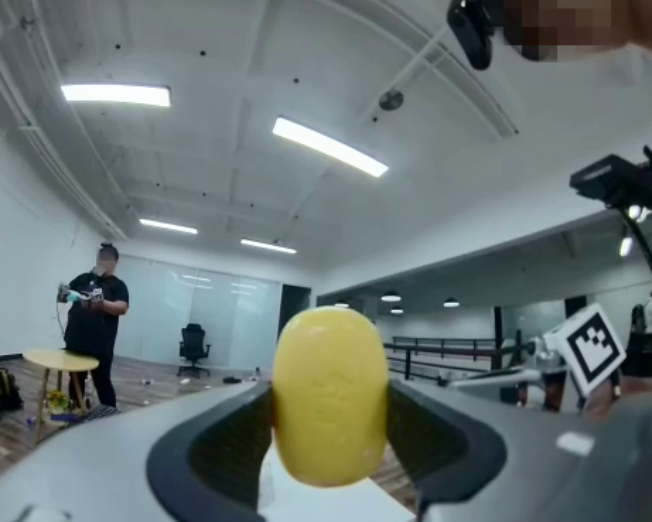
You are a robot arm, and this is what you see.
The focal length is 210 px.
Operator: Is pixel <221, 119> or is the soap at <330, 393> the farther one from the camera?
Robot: pixel <221, 119>
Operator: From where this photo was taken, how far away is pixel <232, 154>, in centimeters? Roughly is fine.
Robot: 312
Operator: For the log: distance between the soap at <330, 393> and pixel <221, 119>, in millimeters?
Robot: 3399
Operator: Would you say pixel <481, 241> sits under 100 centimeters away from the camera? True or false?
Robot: False.
